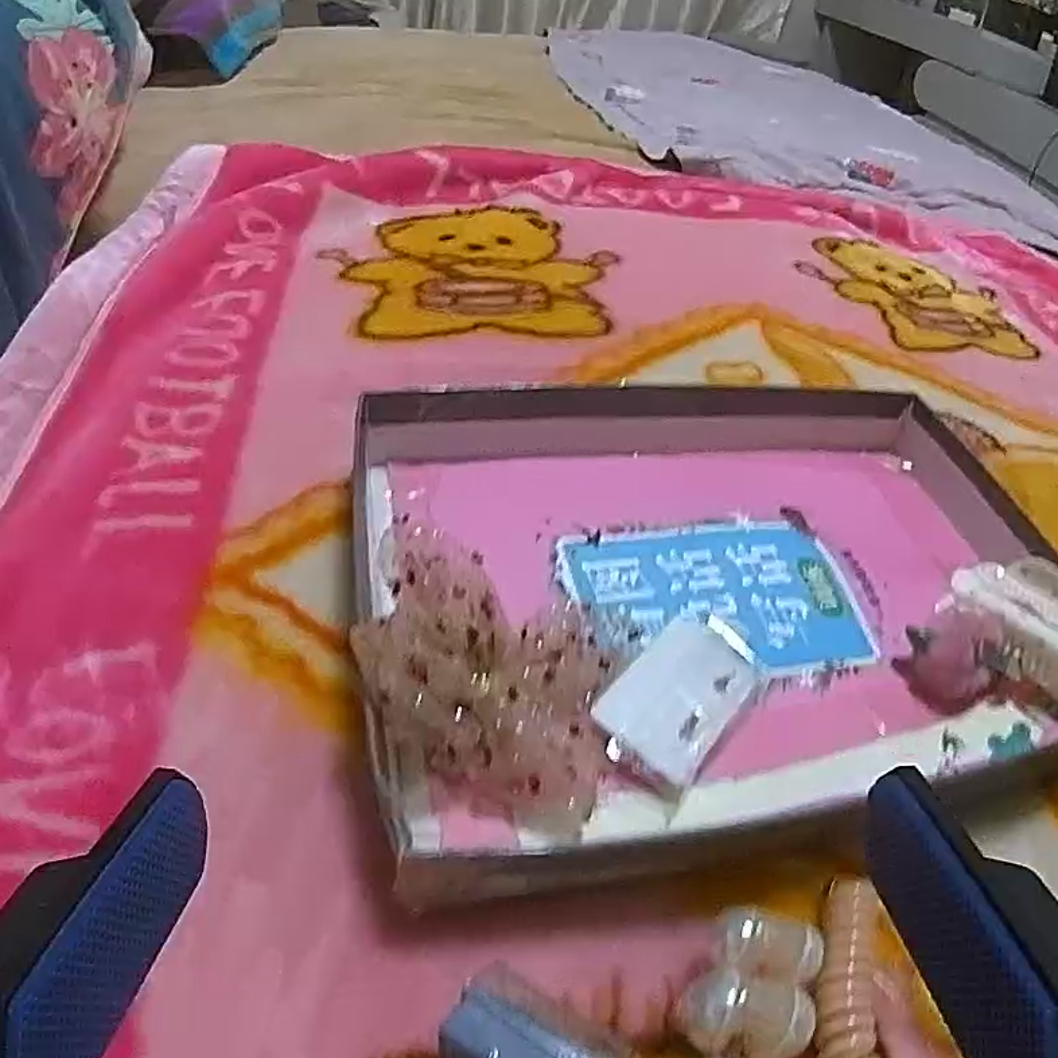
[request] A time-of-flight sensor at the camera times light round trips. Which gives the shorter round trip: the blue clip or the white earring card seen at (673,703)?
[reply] The blue clip
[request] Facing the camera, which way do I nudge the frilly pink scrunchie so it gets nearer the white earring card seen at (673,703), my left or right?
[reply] Left
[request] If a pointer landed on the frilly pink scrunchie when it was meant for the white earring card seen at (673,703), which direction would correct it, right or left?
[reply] Right
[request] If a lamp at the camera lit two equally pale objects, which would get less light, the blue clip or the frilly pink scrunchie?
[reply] The frilly pink scrunchie
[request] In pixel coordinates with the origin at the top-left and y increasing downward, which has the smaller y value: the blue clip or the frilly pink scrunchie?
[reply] The frilly pink scrunchie
